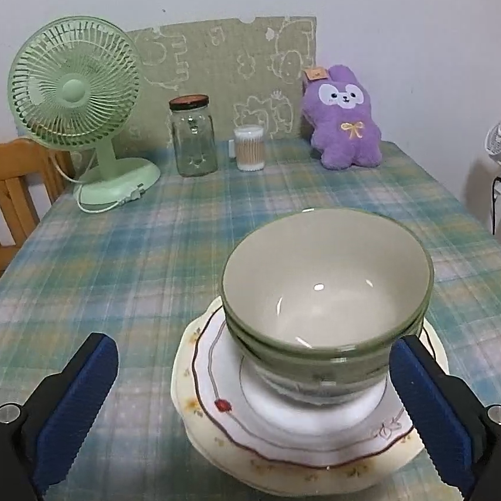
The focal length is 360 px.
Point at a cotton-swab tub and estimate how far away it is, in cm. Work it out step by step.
Pixel: (249, 148)
Edge pixels: (248, 125), (250, 171)
Span in the image = sqrt((250 - 248)**2 + (171 - 125)**2) = 46 px
Real span ~ 8.3 cm
Depth = focal length * real span / span in the image = 360 * 8.3 / 46 = 65.0 cm
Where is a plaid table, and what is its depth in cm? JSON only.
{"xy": [149, 247], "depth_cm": 47.1}
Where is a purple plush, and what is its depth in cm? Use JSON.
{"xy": [342, 118], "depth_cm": 62.5}
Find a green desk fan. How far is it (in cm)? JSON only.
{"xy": [79, 101], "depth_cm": 45.7}
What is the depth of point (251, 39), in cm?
64.9
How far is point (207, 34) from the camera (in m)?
0.64
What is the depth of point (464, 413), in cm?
6.9
